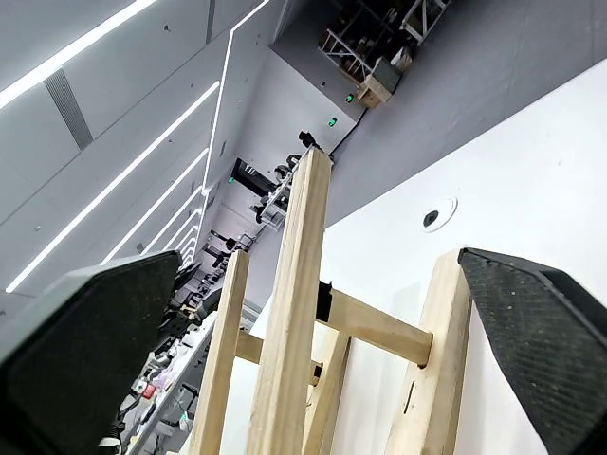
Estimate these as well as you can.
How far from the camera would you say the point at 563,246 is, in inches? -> 8.5 in
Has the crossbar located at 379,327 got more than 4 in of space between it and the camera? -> yes
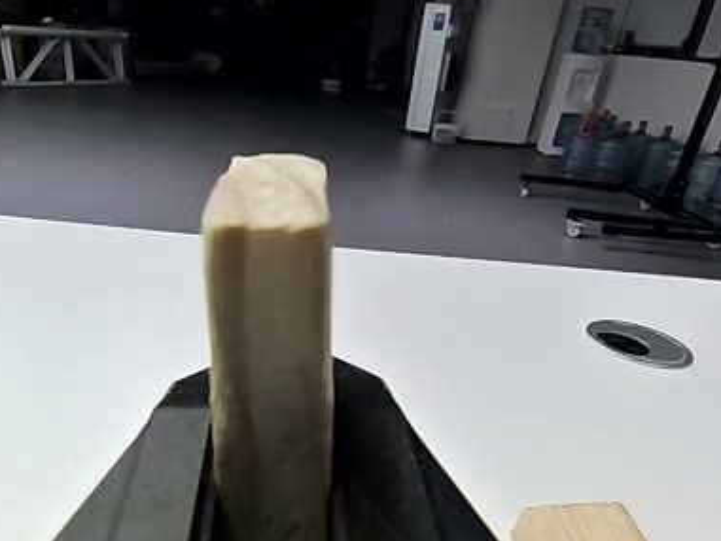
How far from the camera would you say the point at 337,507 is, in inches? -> 2.4 in
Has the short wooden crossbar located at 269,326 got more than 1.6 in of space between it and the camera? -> yes
